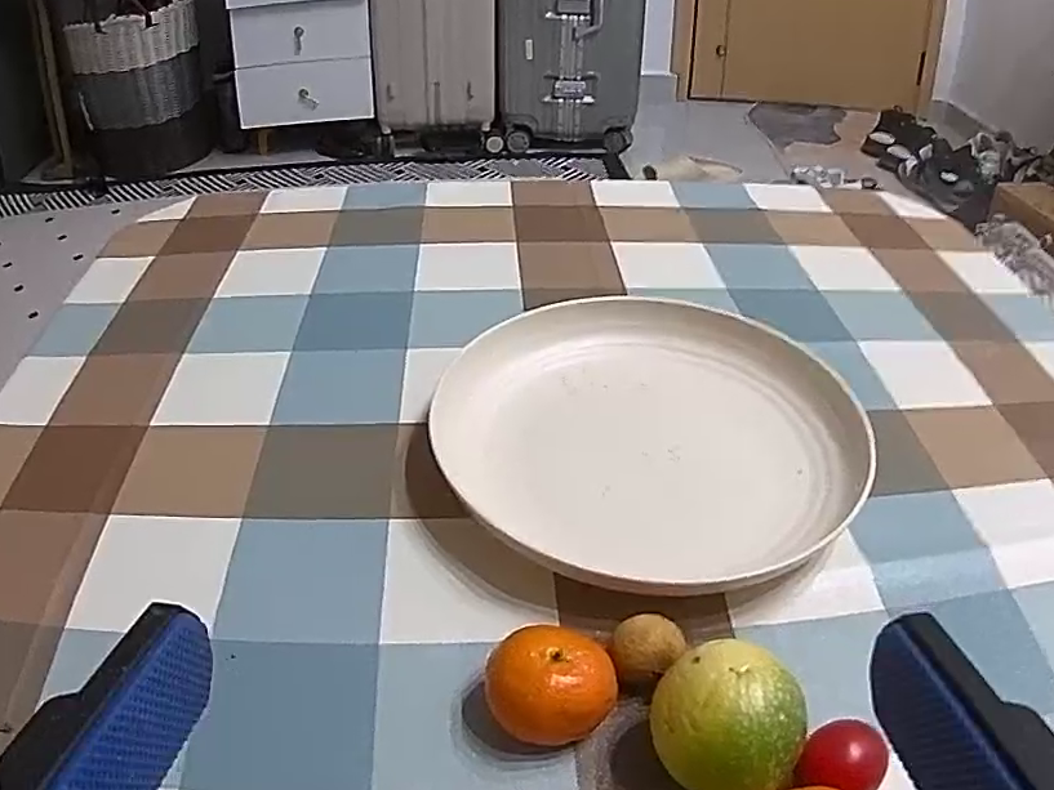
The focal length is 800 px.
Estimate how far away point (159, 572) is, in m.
0.289
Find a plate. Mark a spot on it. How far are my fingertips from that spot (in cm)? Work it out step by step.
Where the fingertips would meet: at (539, 588), depth ≈ 13.1 cm
Plate: at (650, 445), depth ≈ 36.0 cm
Forward = object depth − fingertip depth = 36.0 − 13.1 = 22.9 cm
Right of the fingertips ≈ 5.0 cm
Down from the fingertips ≈ -0.6 cm
Distance = √(forward² + right² + down²) = √(22.9² + 5.0² + (-0.6)²) = 23.4 cm
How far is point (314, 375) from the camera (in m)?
0.403
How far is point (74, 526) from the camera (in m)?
0.304
